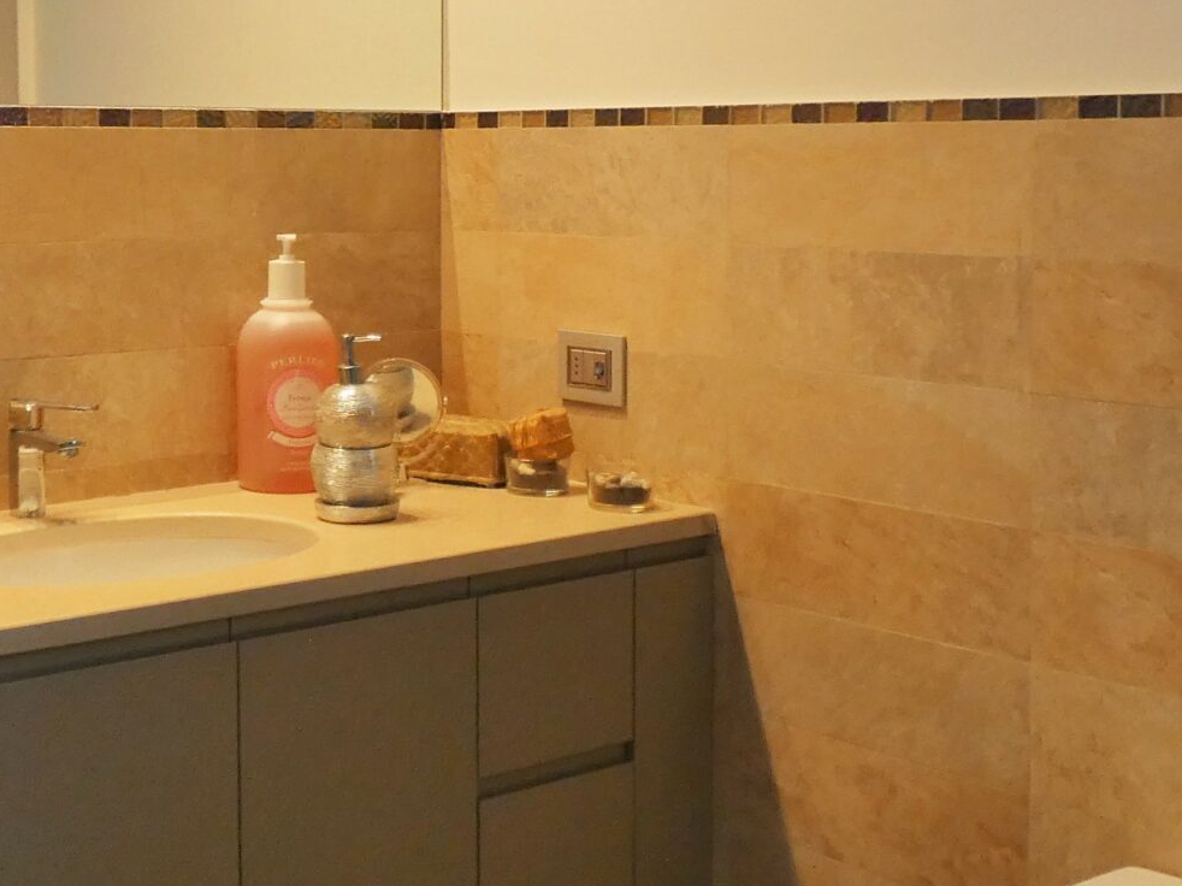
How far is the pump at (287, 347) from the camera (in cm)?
248.0
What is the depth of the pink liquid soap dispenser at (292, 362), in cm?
248.0
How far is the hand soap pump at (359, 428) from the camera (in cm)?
229.7
